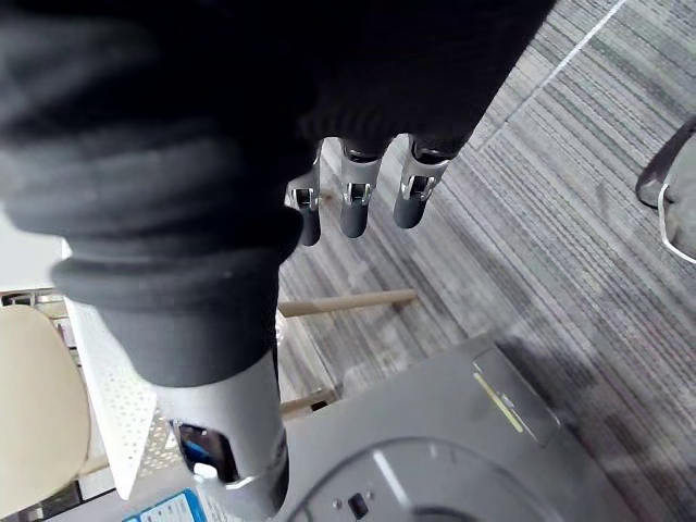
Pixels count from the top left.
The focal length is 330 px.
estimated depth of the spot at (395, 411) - 14 inches
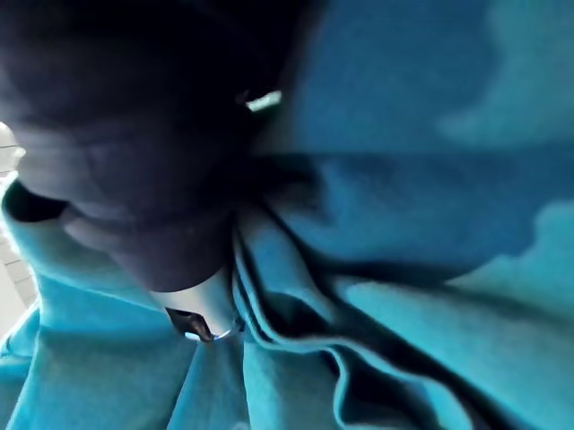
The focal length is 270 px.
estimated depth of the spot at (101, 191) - 2 inches
